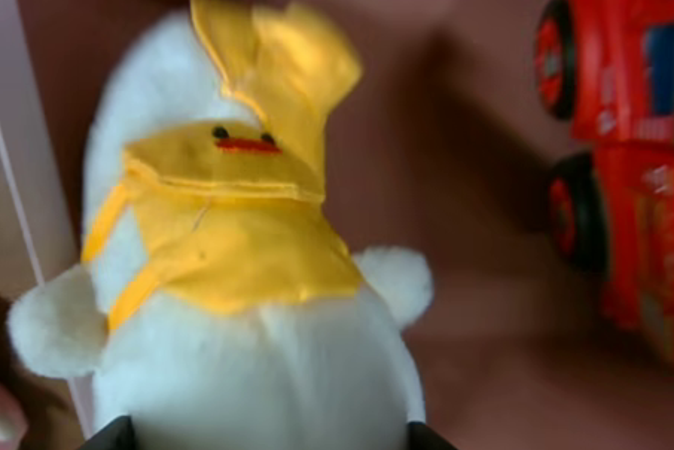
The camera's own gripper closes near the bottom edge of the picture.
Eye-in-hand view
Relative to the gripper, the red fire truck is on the right.
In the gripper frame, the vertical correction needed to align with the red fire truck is 2.7 in up.
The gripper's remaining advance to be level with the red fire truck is 1.2 in.
